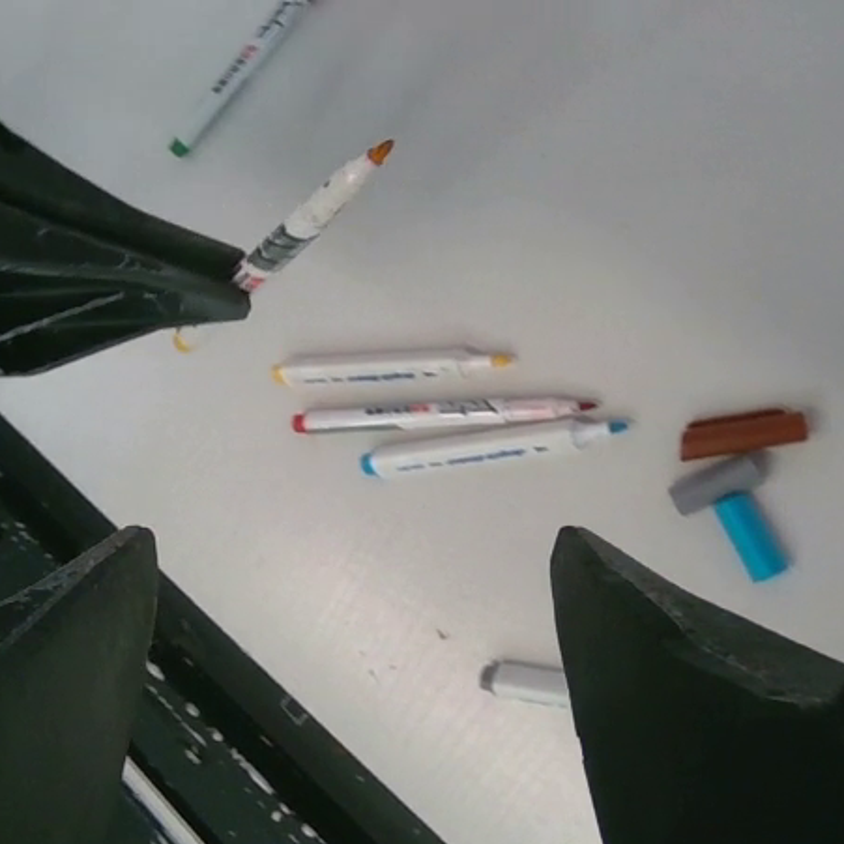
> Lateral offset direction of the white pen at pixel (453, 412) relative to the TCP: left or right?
Right
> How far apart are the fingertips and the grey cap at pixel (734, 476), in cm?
18.6 centimetres
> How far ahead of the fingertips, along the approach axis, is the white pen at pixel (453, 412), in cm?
13.9 centimetres
